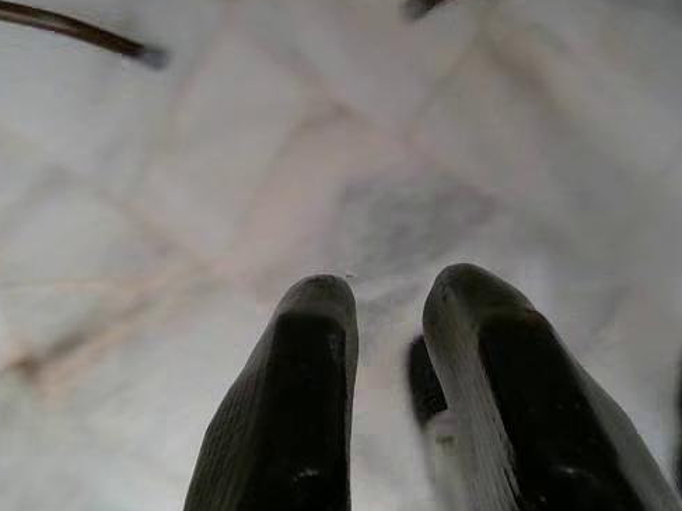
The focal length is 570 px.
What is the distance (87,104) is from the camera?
2.606ft

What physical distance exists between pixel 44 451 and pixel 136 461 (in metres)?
0.111

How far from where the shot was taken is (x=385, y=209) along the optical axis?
0.666 meters

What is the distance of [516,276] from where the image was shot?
2.135ft

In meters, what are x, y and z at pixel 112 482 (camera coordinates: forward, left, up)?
(0.657, 0.263, -0.262)

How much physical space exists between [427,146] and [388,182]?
6.4 cm

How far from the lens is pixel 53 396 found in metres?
0.671

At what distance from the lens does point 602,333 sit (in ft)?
2.092

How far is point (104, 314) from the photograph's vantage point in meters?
0.681

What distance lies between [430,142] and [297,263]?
8.39 inches

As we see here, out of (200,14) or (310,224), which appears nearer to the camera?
(310,224)

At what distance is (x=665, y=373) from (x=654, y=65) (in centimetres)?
42.2

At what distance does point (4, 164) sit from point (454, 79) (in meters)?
0.626

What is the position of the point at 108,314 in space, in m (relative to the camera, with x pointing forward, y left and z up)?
(0.680, 0.277, -0.070)

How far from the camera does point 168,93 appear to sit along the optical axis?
76.3cm

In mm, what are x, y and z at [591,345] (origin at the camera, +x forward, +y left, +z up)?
(637, -283, -102)

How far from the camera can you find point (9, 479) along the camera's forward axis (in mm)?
665

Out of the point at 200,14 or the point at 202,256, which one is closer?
the point at 202,256

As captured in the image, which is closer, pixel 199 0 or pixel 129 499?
pixel 129 499

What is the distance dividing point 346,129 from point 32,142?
1.490 feet

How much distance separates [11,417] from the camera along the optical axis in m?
0.673
